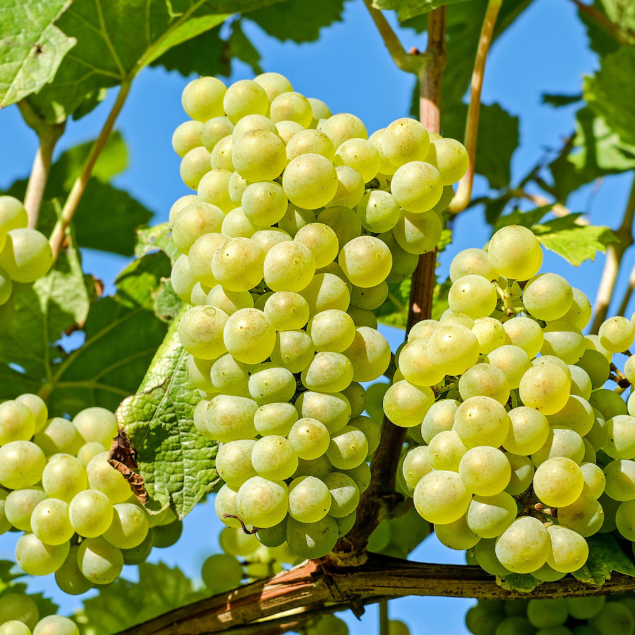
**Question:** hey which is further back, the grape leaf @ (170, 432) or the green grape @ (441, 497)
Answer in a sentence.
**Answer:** Out of the grape leaf @ (170, 432) and the green grape @ (441, 497), the one further from the camera is the grape leaf.

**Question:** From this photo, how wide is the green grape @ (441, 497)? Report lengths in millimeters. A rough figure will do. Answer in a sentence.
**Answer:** To fit around the green grape @ (441, 497), the fingers should spread 16 mm.

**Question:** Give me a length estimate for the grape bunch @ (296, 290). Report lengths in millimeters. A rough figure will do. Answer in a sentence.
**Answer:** At full length, the grape bunch @ (296, 290) measures close to 134 mm.

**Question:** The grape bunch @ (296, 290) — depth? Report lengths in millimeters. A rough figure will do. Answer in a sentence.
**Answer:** The estimated depth of the grape bunch @ (296, 290) from the camera is 322 mm.

